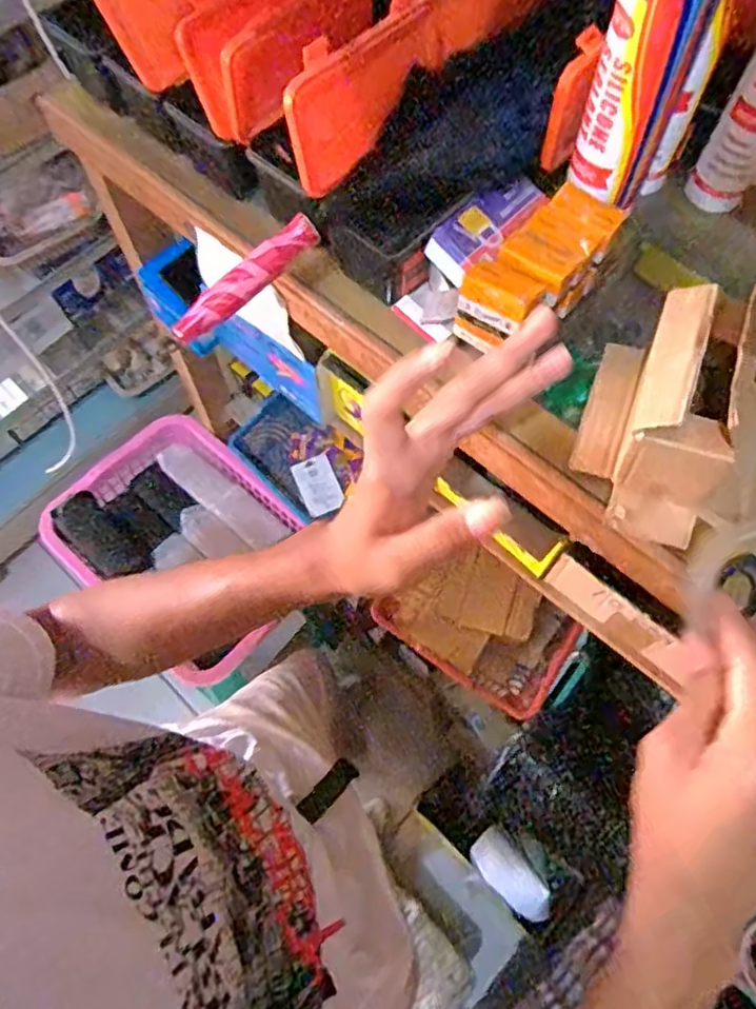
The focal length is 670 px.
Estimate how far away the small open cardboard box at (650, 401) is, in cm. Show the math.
Opposite edges: (677, 289), (677, 550)
True span ≈ 16.7 cm
Span in the image = 550 - 289 = 261 px
Depth = focal length · true span / span in the image = 670 · 16.7 / 261 = 42.9 cm
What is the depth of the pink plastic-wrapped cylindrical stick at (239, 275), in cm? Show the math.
Opposite edges: (178, 341), (313, 225)
True span ≈ 12.4 cm
Span in the image = √((313 - 178)² + (341 - 225)²) = 178 px
Depth = focal length · true span / span in the image = 670 · 12.4 / 178 = 46.7 cm
